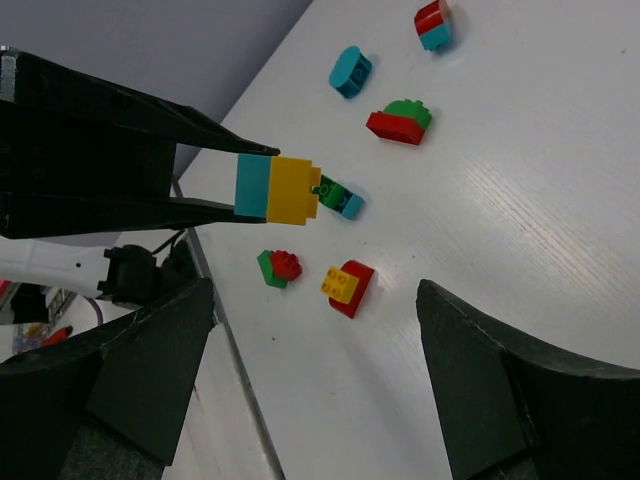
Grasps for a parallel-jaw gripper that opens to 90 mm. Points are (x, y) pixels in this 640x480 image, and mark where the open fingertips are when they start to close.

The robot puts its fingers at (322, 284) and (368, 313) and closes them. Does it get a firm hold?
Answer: Yes

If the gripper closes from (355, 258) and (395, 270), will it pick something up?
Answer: No

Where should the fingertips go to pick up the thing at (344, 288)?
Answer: [[336, 263], [373, 287]]

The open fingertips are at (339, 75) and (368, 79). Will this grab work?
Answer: Yes

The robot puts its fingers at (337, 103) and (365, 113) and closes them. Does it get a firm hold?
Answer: No

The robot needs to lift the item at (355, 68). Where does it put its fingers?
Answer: [[338, 103], [371, 50]]

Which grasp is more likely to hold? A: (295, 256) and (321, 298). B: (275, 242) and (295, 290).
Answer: B

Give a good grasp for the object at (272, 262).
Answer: [[275, 294], [291, 246]]

